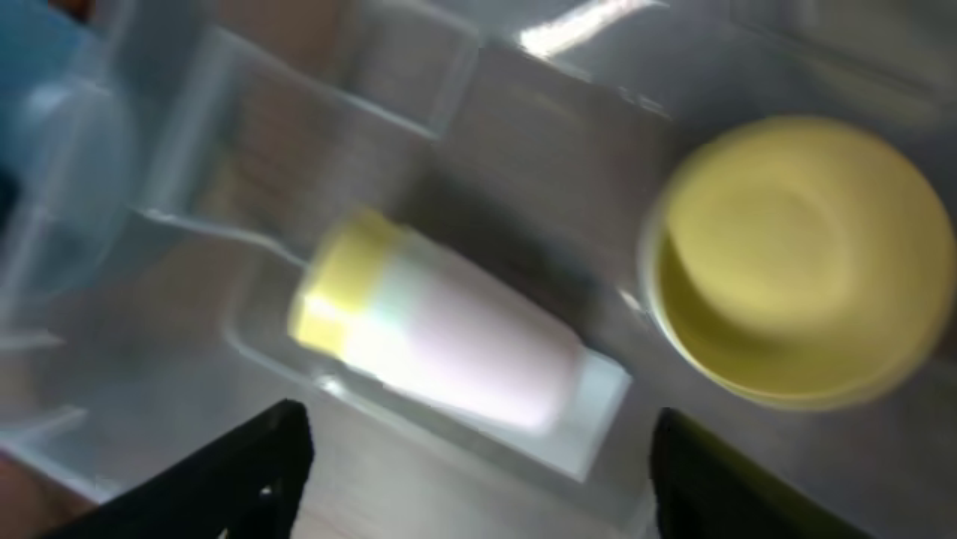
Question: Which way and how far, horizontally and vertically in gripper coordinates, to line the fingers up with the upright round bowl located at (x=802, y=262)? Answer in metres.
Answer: To line the gripper up with the upright round bowl located at (x=802, y=262) in its own frame, it should move 0.170 m to the right and 0.030 m down.

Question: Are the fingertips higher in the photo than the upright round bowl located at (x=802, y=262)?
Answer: No.

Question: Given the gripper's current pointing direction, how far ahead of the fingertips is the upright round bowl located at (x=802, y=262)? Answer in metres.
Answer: I'd say 0.158 m.

